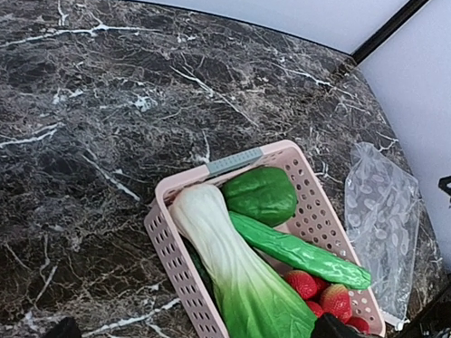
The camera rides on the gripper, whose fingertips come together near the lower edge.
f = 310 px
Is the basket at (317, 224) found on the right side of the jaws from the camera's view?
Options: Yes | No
Yes
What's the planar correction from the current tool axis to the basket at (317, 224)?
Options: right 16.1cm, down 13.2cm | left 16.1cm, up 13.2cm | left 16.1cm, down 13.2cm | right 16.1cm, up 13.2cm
right 16.1cm, down 13.2cm
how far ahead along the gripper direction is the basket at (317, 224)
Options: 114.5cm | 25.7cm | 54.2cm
25.7cm
